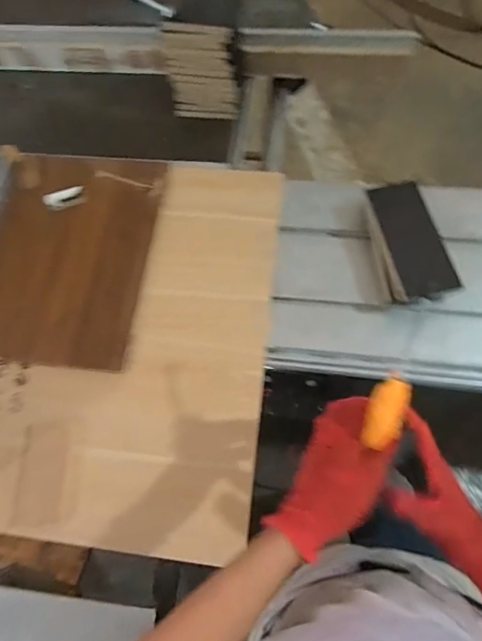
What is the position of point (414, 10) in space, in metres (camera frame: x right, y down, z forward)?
(0.854, -1.534, 2.093)

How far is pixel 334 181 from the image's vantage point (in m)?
1.910

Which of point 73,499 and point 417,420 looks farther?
point 73,499

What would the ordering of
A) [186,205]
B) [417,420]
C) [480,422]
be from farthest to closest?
[480,422] → [186,205] → [417,420]

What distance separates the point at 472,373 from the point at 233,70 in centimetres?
69.0

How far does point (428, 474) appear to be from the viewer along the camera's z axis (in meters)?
0.443

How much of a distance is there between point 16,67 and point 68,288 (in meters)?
0.608

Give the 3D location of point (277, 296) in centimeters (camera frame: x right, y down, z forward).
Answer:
(6.4, -4.3, 76.6)

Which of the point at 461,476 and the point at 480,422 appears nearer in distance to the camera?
the point at 461,476

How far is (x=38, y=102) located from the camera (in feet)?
3.287

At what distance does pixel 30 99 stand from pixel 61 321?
613mm

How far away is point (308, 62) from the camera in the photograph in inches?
78.74

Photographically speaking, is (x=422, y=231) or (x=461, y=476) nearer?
(x=422, y=231)

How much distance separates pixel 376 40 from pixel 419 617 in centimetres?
98.7

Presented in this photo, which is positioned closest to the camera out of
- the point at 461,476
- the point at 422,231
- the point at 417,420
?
the point at 417,420

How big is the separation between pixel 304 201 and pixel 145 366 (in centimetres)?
41.9

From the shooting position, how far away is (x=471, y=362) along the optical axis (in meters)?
0.720

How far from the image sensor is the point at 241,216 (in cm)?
79.2

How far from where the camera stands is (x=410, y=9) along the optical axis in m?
2.151

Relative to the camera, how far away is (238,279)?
2.520 feet

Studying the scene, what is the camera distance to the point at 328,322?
752 millimetres

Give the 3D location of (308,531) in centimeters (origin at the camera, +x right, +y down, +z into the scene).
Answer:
(6.1, 19.0, 39.6)

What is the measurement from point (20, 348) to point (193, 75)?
2.019 ft
